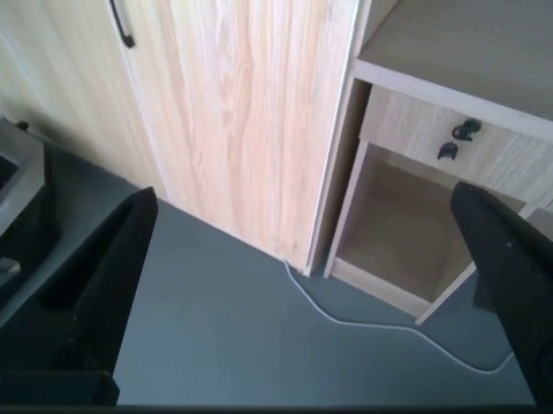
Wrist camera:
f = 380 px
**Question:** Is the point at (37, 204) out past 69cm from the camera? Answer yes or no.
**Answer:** Yes.

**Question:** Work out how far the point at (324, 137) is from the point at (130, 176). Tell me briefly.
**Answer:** Just about 62.5cm.

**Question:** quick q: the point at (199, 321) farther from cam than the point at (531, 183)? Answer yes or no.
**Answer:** Yes.

